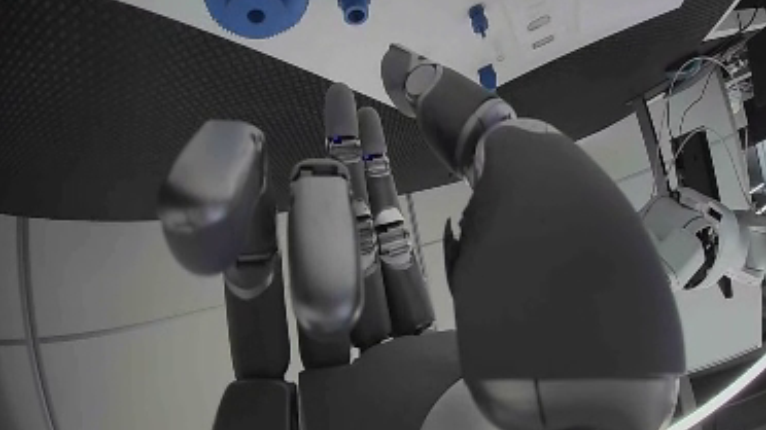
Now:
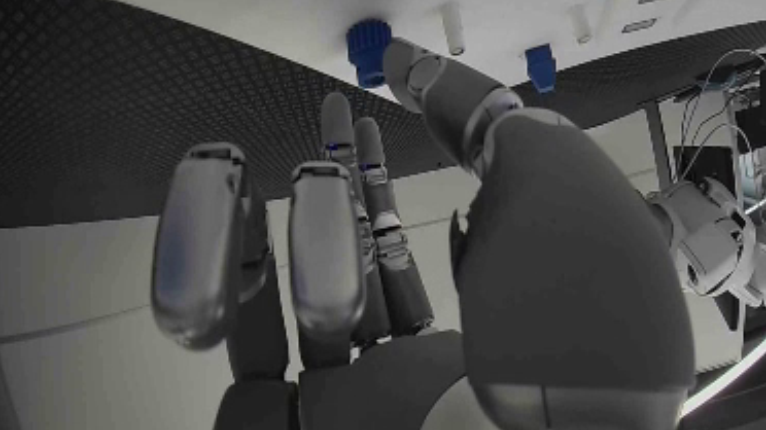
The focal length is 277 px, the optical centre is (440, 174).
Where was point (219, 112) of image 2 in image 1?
[296, 121]
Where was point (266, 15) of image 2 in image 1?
[335, 68]
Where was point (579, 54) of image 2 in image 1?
[519, 67]
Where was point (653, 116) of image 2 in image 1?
[643, 115]
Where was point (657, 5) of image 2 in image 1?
[544, 28]
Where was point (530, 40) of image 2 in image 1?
[475, 65]
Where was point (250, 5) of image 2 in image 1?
[329, 64]
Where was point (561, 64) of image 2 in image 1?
[509, 77]
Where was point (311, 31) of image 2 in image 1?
[354, 74]
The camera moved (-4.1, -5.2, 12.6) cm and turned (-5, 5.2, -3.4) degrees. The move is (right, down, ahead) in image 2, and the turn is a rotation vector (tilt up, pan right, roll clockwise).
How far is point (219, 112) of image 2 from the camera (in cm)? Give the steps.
Same point in image 1: (296, 121)
Lens distortion: too large to triangulate
Estimated depth: about 15.4 cm
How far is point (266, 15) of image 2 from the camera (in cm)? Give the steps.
Same point in image 1: (335, 68)
Lens distortion: too large to triangulate
Estimated depth: about 8.9 cm
